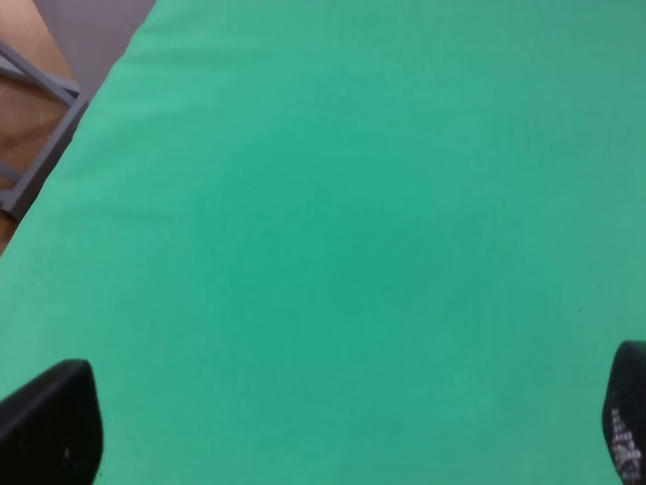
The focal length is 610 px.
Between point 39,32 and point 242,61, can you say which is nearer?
point 242,61

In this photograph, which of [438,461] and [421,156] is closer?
[438,461]

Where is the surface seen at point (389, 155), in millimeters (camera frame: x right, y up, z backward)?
(45, 57, -412)

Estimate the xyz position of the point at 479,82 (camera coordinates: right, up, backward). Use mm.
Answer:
(113, 112, -441)

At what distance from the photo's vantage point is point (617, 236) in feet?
1.272

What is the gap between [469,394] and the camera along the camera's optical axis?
343 mm

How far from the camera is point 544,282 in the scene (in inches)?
14.69

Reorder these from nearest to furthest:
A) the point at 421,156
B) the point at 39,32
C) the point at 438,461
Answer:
the point at 438,461 < the point at 421,156 < the point at 39,32

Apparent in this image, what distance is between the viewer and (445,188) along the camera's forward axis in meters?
0.401

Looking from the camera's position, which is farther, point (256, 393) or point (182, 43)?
point (182, 43)

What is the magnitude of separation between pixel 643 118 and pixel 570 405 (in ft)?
0.699

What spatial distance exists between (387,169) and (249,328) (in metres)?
0.140

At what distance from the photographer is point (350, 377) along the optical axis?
0.346m

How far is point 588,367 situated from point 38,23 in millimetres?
1717

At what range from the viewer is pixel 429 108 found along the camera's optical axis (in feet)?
1.409

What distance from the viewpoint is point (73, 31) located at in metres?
1.140

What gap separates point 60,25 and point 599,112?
3.344 feet

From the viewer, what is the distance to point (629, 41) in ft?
1.506

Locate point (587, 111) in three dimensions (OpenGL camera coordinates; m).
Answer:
(0.185, 0.089, -0.430)

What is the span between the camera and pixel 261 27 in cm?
46.0

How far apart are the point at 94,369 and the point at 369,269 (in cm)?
16.8

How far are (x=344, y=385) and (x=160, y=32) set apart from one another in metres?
0.292

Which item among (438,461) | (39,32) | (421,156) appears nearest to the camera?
(438,461)
